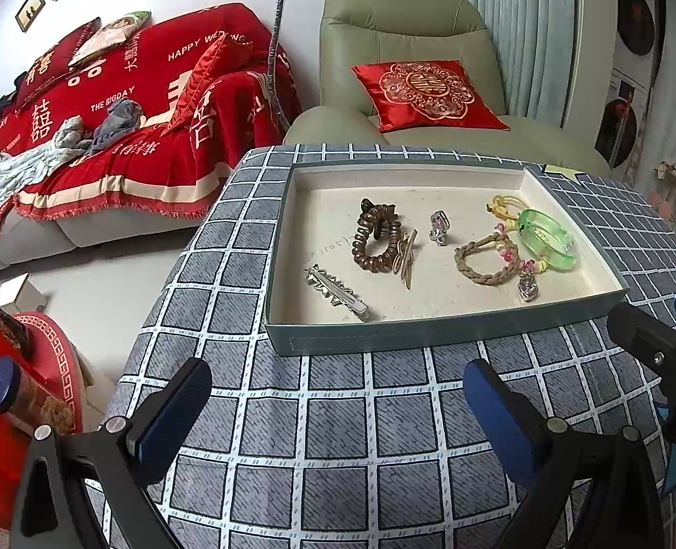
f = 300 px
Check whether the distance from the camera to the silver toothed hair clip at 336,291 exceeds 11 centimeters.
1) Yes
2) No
1
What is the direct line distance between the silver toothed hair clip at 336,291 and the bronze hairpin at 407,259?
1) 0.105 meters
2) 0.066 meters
2
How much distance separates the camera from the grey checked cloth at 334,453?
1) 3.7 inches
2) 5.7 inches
2
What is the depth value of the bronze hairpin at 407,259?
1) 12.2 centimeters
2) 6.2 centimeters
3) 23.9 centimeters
3
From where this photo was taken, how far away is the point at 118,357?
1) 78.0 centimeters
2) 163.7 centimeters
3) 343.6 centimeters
1
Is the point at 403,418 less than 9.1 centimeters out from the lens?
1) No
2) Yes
1
